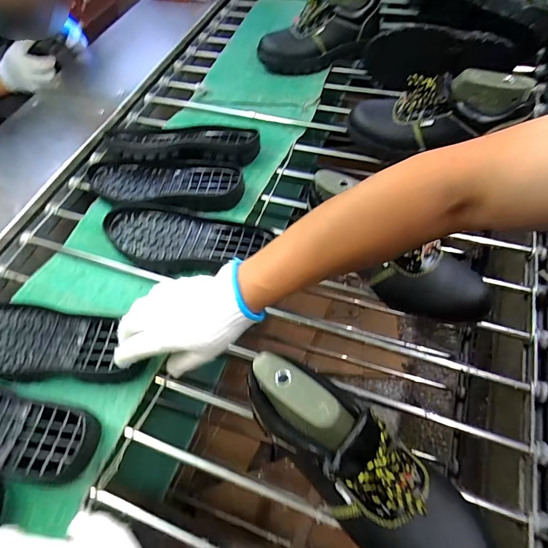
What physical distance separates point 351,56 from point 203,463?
0.857 meters

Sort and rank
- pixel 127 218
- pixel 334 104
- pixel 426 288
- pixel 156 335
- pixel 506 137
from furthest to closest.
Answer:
pixel 334 104
pixel 127 218
pixel 426 288
pixel 156 335
pixel 506 137

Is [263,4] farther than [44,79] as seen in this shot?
Yes

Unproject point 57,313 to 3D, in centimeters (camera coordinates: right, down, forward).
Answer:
(-31.1, 5.7, 55.0)

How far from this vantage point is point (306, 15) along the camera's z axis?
81.8 centimetres

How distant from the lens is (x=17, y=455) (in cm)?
44.3

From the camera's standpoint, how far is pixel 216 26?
1.039 meters

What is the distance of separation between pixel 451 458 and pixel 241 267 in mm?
558

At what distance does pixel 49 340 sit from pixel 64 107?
550 millimetres

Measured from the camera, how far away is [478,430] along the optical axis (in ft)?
1.388

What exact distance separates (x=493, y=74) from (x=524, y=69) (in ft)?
1.035

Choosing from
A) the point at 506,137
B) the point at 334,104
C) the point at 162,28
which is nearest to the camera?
the point at 506,137

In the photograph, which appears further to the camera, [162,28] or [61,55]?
[162,28]

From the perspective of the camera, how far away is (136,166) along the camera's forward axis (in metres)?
0.717

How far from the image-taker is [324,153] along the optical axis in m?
0.718

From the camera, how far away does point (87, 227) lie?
660mm

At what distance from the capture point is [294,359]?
116.0cm

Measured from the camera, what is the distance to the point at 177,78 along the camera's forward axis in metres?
0.900

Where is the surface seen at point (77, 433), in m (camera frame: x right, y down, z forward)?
(-0.230, 0.187, 0.448)

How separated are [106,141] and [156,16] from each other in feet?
1.944

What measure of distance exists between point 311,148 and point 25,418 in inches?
24.09

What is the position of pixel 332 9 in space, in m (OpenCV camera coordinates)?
(0.126, -0.565, 0.813)

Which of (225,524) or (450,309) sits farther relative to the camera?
(225,524)
